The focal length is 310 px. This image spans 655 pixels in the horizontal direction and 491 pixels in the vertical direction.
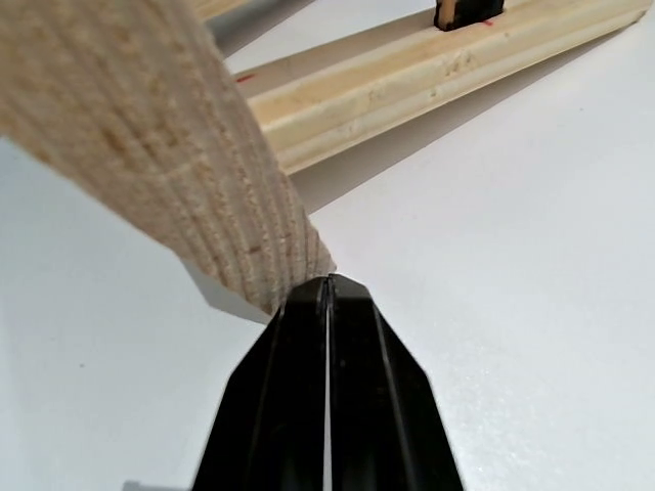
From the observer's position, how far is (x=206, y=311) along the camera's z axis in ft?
0.364

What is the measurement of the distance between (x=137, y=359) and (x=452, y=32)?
164 mm

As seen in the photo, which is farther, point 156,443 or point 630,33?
point 630,33

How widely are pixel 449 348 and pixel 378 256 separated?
3.9cm

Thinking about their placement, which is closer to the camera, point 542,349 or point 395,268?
point 542,349

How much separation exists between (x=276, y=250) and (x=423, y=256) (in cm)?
5.5

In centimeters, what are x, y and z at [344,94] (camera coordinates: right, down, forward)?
(0.5, -5.4, 9.9)

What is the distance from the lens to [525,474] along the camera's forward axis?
0.075 meters

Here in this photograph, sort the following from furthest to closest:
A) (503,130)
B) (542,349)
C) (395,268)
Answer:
(503,130) → (395,268) → (542,349)

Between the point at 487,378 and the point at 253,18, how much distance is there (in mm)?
286

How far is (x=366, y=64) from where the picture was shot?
0.354 feet

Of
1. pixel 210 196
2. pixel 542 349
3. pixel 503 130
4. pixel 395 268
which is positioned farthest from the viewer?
pixel 503 130

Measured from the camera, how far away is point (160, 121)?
54mm

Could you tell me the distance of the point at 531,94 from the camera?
0.140 meters

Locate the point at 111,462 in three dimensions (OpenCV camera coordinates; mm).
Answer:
(-64, 59, 91)

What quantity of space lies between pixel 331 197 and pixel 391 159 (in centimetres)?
3.2

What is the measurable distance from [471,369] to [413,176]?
78 mm

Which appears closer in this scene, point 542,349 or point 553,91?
point 542,349

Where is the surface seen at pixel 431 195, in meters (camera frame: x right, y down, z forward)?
(0.041, -0.027, 0.122)

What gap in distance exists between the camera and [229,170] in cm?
6.3

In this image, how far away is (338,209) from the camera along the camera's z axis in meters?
0.128

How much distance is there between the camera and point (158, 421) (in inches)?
3.72

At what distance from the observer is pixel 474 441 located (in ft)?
0.263
